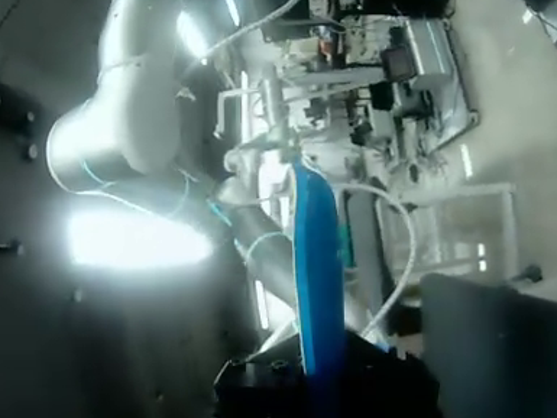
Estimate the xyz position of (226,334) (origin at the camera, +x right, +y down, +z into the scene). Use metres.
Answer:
(-1.084, 2.443, 5.618)

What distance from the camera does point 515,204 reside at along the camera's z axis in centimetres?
112.1

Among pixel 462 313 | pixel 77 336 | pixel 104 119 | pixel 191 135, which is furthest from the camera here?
pixel 191 135

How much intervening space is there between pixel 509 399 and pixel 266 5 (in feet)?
7.041

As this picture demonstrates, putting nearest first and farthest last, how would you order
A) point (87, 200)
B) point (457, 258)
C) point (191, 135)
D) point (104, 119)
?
point (104, 119) → point (457, 258) → point (87, 200) → point (191, 135)

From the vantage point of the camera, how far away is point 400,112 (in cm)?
202.4

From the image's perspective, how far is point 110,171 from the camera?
33.7 centimetres

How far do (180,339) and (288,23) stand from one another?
13.124 feet

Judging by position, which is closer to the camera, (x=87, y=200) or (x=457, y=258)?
(x=457, y=258)

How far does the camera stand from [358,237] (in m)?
1.933

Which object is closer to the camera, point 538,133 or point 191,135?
point 538,133

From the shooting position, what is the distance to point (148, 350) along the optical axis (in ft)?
10.528

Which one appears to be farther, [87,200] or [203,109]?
[203,109]

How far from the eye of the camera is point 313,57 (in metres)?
4.671

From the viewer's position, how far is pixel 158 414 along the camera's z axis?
2.887m

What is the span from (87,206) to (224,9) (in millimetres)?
5422

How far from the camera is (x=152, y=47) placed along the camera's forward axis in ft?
1.066

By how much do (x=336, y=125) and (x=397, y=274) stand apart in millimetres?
2651

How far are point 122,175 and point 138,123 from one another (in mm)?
73

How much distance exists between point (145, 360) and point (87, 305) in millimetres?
1065

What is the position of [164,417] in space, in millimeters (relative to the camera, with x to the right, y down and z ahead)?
(-1559, 2556, 3014)

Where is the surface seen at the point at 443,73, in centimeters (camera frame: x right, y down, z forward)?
(88.8, -78.2, 140.9)

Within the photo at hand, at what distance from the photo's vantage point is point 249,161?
1405 mm
